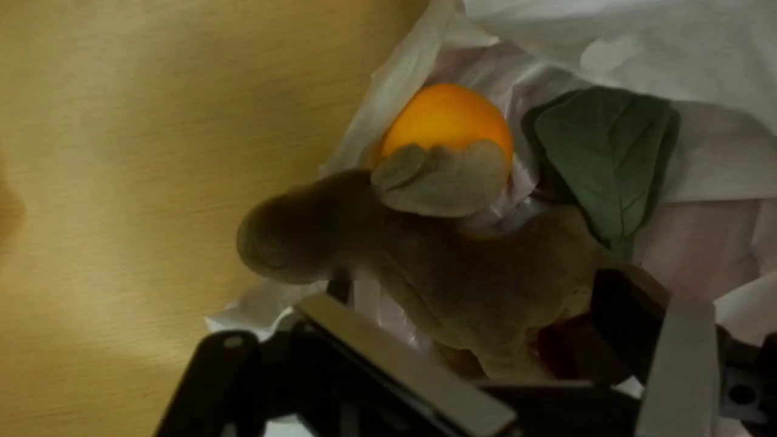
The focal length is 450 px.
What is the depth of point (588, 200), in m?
0.254
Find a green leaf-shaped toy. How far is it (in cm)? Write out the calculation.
Location: (610, 158)
Endpoints: (525, 137), (661, 185)
Apparent span = sqrt((661 - 525)**2 + (185 - 137)**2) = 144 px
Physical span ~ 8.1 cm
Distance = focal length * physical span / apparent span = 450 * 8.1 / 144 = 25.3 cm
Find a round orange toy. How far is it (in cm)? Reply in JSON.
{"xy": [448, 118], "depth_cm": 23.3}
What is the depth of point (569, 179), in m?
0.256
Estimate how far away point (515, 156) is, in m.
0.270
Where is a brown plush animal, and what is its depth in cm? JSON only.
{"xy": [479, 266], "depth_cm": 22.0}
